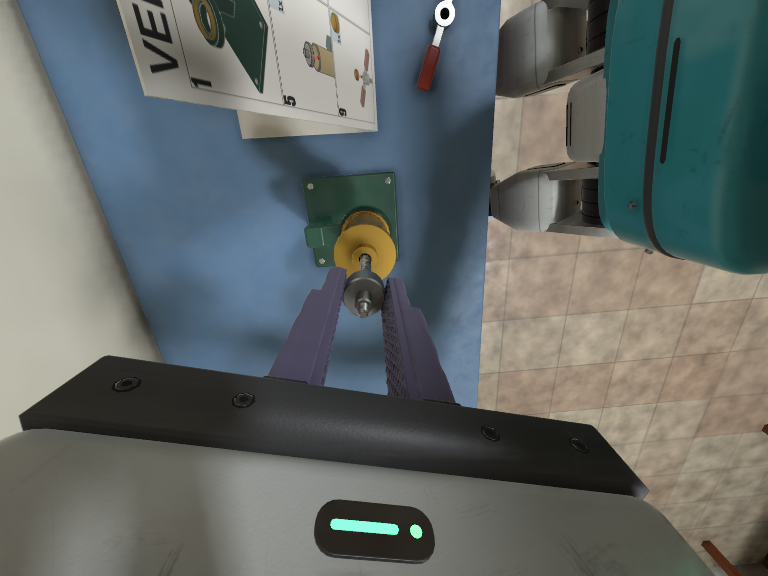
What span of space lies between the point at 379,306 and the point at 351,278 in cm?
2.6

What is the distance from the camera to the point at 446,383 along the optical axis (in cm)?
10.6

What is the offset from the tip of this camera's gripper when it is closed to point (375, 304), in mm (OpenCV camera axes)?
(8, 10, -12)

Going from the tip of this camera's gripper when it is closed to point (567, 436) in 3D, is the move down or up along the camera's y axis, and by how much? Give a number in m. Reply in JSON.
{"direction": "down", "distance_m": 0.038}

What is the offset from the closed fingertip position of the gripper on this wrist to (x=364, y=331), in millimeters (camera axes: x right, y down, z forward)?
(-23, 80, 348)

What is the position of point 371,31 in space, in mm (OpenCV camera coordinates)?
(-16, -330, 386)

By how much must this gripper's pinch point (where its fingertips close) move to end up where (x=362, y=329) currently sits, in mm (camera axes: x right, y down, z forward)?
(-26, 76, 346)

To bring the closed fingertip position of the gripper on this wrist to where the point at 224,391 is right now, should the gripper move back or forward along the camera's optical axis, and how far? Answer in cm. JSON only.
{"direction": "back", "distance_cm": 14.0}

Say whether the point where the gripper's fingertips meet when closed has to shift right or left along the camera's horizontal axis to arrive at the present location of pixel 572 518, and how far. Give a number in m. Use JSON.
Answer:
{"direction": "right", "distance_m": 0.049}

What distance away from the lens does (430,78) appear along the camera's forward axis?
15.86 inches

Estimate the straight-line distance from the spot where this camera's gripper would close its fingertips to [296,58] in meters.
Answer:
0.240

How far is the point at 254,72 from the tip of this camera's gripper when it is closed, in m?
0.204

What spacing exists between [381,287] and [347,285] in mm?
22

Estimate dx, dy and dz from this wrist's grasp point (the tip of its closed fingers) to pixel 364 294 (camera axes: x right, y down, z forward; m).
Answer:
(0.002, 0.004, -0.023)

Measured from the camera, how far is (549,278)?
1.345 meters

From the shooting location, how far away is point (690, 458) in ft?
6.027

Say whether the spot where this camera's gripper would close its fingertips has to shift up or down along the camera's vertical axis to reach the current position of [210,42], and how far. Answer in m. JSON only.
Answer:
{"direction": "up", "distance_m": 0.175}

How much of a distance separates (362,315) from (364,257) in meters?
0.103

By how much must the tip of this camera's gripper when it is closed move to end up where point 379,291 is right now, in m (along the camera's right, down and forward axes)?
(0.011, 0.002, -0.015)

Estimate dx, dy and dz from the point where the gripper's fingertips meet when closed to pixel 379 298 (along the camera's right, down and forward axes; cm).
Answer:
(1.1, 0.6, -1.4)
